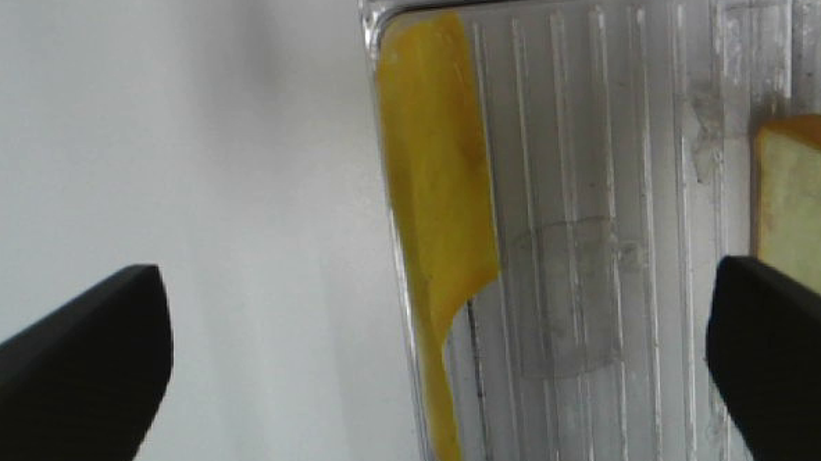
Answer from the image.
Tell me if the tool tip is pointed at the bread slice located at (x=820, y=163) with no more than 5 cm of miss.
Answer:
no
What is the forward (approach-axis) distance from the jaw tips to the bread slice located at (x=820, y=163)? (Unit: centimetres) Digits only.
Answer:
5.7
